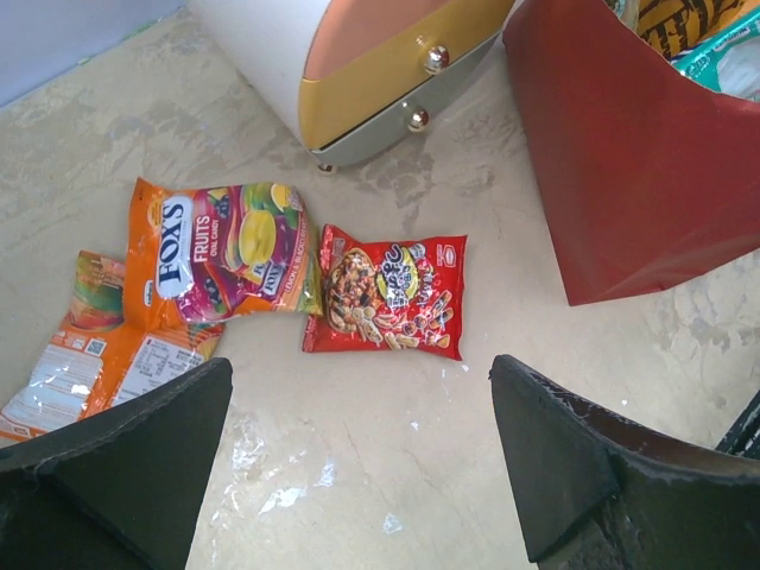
**Question:** Which one are the fingertips closer to: the red snack packet at x=392, y=291 or the orange packet at x=101, y=361?
**Answer:** red snack packet

**Question:** The teal candy bag at x=724, y=64: how far in front of the fingers, along the direction the hand points (millimetres)? Leave out the unit.
**Answer:** 249

**Question:** Operator question: is the teal candy bag at x=724, y=64 to the gripper's left in this view?
**Answer:** no

